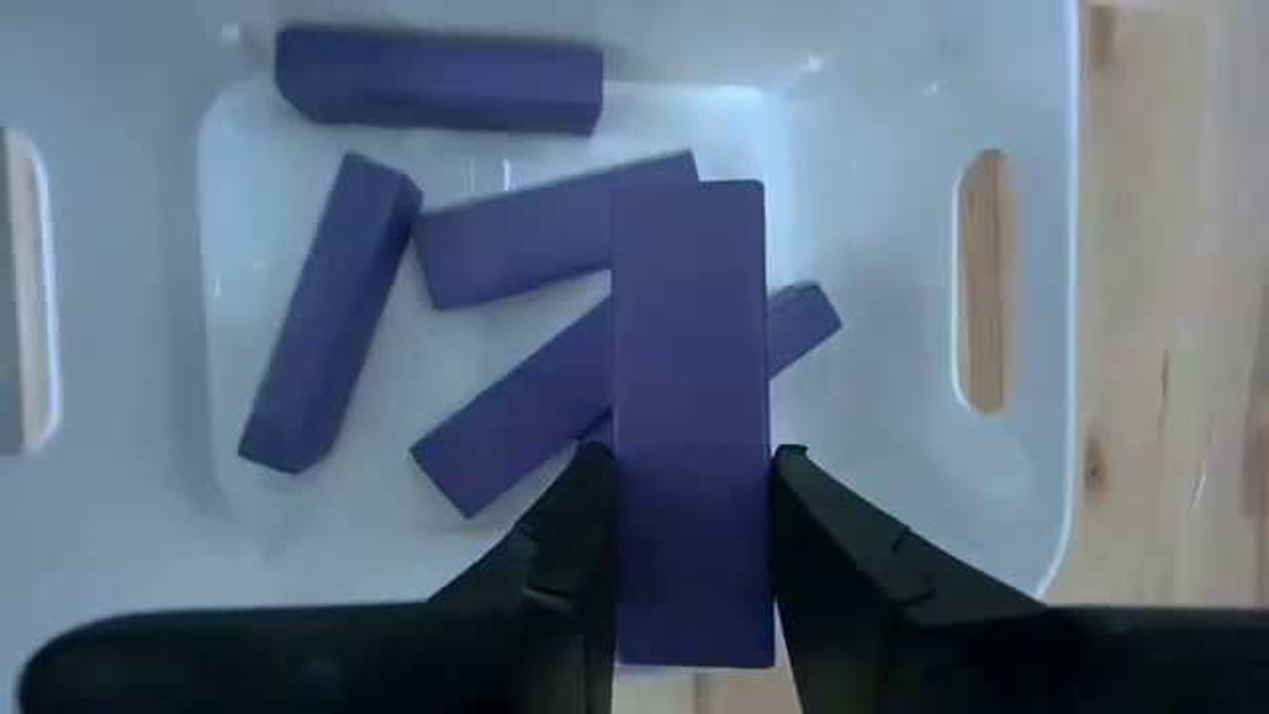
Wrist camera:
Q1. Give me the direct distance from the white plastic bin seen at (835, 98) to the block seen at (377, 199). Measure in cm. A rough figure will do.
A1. About 12 cm

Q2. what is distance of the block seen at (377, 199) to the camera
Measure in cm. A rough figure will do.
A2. About 15 cm

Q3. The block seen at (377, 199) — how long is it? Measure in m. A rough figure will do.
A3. About 0.07 m

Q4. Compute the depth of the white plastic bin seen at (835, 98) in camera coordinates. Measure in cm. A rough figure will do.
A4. About 17 cm

